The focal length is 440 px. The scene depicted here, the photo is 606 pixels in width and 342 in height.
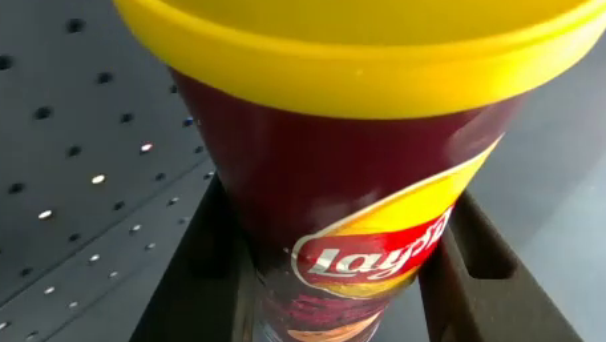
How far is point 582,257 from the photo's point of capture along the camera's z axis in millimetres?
259

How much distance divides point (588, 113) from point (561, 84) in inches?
1.26

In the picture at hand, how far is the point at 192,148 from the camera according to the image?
0.838ft

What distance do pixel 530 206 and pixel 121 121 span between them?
0.818 ft

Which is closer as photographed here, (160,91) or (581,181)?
(160,91)

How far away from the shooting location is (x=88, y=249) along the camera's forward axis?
24.2 centimetres

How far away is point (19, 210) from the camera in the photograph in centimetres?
20.0

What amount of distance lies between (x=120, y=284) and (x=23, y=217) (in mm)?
85

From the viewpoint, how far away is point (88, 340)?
0.824 feet

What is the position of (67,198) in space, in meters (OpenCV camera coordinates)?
(-0.118, 0.014, 0.215)

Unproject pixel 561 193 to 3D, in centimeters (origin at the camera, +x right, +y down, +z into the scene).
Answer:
(16.9, 1.5, 28.4)

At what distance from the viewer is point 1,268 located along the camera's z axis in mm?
211

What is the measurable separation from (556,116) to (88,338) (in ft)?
1.143

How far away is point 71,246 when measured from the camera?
0.234 m

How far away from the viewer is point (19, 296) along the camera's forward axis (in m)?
0.226

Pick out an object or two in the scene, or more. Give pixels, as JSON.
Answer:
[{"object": "dark red chip can", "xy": [332, 197]}]

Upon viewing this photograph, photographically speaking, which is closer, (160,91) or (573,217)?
(160,91)
